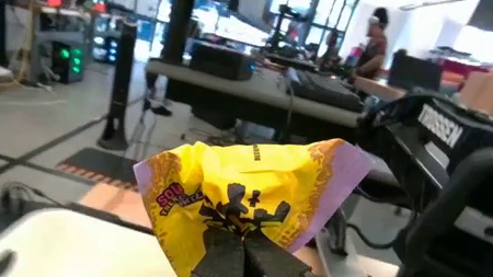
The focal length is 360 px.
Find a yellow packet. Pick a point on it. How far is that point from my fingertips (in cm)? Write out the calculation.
Where the fingertips would meet: pixel (239, 250), depth ≈ 11.0 cm
Yellow packet: pixel (239, 202), depth ≈ 9.9 cm
Ahead = object depth - fingertip depth = 9.9 - 11.0 = -1.1 cm
Right of the fingertips ≈ -0.1 cm
Down from the fingertips ≈ -1.5 cm
Distance = √(ahead² + right² + down²) = √((-1.1)² + (-0.1)² + (-1.5)²) = 1.9 cm
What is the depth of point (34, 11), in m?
3.67
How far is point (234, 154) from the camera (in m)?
0.11
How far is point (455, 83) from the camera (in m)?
2.06
